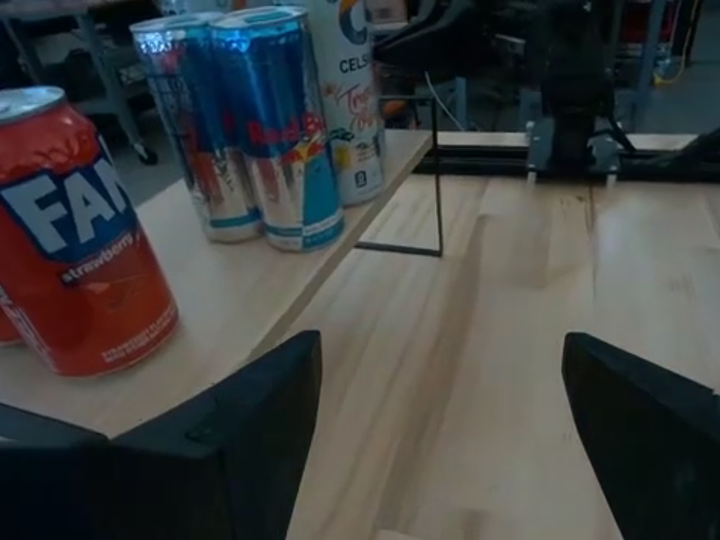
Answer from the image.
The point at (76, 150) or the point at (689, 322): which one is farther away from the camera? Answer in a sentence.
In this photo, of the point at (76, 150) and the point at (689, 322), the more distant one is the point at (689, 322).

how much further is the point at (693, 338) than the point at (121, 300) from the cam
A rough figure will do. Answer in a sentence.
Compared with the point at (121, 300), the point at (693, 338) is farther from the lens by 17 centimetres.

Tell me whether the point at (607, 347) is closer to the camera than the point at (124, 395).
Yes

At what distance from the camera does the point at (645, 110) appear? A rough figure will do. Answer in a sentence.
Along the camera's viewing axis, the point at (645, 110) is 292 centimetres out.

Straight-line distance, the point at (76, 150) to the point at (121, 300)? A rough figure will do. Answer in a sentence.
The point at (121, 300) lies at a distance from the point at (76, 150) of about 7 centimetres.

